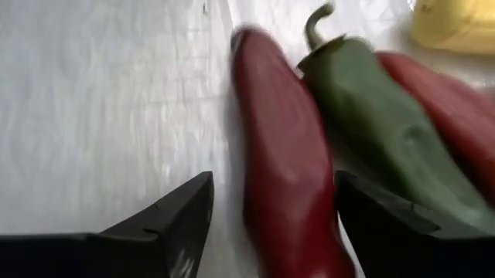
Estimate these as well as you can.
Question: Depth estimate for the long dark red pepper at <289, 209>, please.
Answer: Approx. 93mm

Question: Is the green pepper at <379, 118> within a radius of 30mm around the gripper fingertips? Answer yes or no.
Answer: No

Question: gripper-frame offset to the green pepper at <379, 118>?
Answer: Right 46mm, up 26mm, forward 10mm

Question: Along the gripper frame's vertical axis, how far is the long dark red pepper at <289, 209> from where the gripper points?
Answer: Down 1mm

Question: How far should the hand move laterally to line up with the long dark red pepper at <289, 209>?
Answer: Right 5mm

